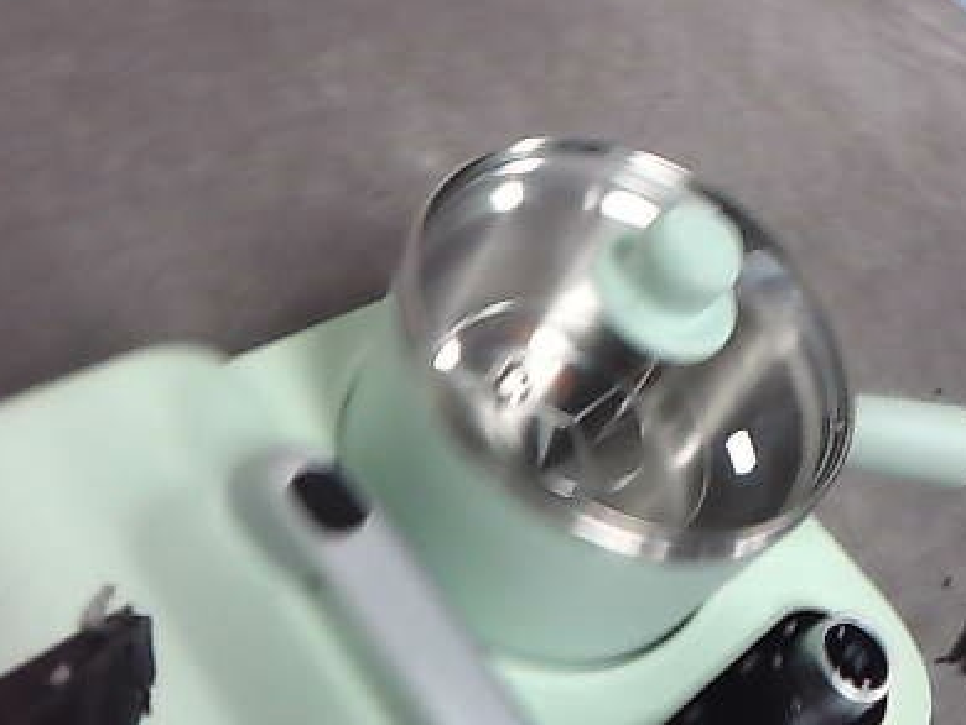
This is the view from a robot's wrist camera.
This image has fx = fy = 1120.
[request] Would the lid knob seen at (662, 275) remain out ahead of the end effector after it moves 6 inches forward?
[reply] Yes.
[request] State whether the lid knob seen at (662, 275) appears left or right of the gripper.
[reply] right
